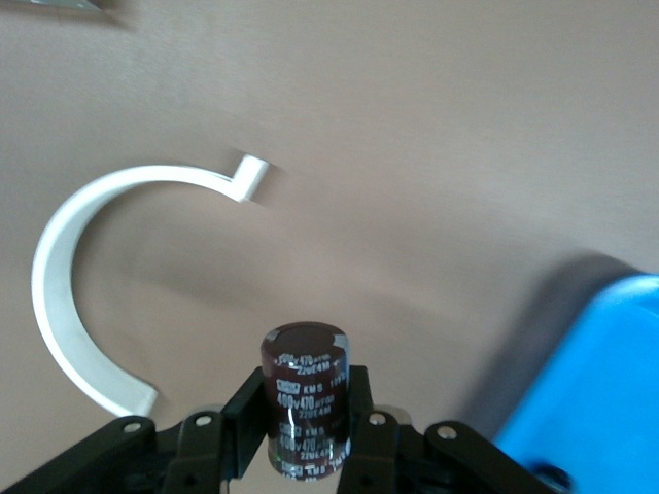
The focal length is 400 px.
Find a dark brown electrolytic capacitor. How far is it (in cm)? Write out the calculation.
Location: (307, 390)
Edge pixels: (269, 403), (347, 399)
Size in the image = √((347 − 269)² + (403 − 399)²) = 78 px
Real size ≈ 2.6 cm
Depth = focal length × real size ÷ size in the image = 400 × 2.6 ÷ 78 = 13.3 cm
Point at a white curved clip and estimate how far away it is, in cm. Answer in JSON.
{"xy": [57, 298], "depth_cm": 24.0}
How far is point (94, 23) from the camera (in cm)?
21.5
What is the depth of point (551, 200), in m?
0.242
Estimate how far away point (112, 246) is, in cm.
24.6
